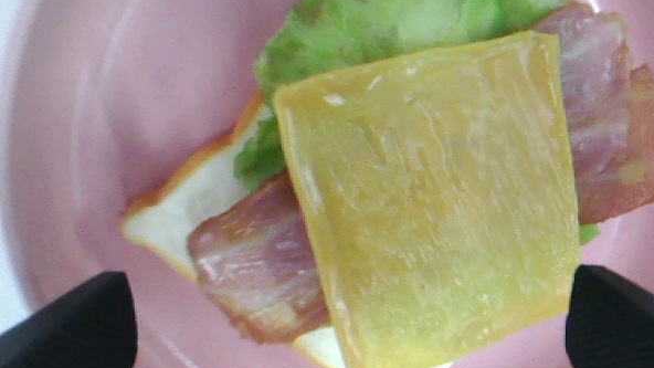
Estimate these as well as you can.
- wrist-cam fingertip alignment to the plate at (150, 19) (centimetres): 5.3 left, 5.6 up
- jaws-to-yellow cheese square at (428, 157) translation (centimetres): 1.9 right, 2.7 up, 2.1 forward
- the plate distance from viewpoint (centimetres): 14.9
